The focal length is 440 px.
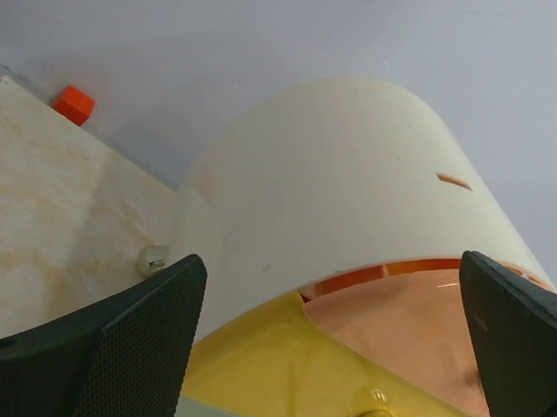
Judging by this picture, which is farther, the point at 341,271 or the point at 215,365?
the point at 215,365

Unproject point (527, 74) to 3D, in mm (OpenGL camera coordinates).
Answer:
(256, 138, -421)

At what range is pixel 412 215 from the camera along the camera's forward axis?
0.19 m

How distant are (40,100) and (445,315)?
0.36 meters

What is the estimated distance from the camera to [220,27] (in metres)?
0.38

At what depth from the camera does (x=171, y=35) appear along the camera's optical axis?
1.271 ft

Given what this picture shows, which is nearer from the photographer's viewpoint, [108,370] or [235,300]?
[108,370]

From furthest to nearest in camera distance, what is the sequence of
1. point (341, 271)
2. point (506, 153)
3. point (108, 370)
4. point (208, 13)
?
point (506, 153), point (208, 13), point (341, 271), point (108, 370)

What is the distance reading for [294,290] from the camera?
0.571 ft

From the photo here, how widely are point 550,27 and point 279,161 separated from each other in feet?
1.11

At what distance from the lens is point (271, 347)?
0.18 meters

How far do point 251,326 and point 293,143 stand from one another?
10.6 cm

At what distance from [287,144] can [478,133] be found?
0.32m

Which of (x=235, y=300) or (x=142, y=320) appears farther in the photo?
(x=235, y=300)

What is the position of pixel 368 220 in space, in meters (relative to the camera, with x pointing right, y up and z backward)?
(0.039, -0.005, -0.187)

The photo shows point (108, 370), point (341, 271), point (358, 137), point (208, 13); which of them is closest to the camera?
point (108, 370)

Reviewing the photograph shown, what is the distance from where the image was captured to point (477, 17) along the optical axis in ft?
1.25

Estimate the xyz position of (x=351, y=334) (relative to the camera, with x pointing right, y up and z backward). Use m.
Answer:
(0.030, -0.050, -0.174)

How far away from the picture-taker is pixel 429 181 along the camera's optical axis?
207 millimetres

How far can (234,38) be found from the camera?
0.39 m

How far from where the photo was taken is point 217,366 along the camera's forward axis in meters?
0.19

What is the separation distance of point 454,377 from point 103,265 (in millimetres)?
253

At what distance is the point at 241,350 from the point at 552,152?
0.47 metres
